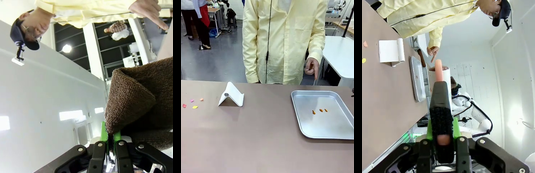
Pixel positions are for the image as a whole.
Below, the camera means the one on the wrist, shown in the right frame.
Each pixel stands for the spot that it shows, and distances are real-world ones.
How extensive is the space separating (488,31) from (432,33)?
281.2cm

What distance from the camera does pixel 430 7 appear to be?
2.436 ft

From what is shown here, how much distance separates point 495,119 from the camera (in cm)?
376.7

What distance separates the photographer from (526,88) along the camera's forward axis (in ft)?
7.726

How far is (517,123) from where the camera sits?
279.1 centimetres

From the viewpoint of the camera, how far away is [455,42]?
387.1cm

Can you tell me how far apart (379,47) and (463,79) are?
11.404 feet

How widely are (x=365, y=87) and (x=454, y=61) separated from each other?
12.047 ft

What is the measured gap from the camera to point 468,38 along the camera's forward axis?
3643 mm

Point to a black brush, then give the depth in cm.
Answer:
(440, 104), 11.0 cm

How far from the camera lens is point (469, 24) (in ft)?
9.637

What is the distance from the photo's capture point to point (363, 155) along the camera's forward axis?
0.284m

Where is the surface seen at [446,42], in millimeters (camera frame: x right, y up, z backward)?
(-49, 1337, -3855)

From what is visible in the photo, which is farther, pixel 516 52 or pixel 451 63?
pixel 451 63

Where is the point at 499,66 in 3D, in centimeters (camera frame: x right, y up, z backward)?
(149.6, 60.3, -359.3)

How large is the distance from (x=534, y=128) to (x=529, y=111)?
37.4 cm

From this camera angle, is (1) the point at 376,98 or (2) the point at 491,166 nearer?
(2) the point at 491,166

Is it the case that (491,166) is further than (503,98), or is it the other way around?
(503,98)
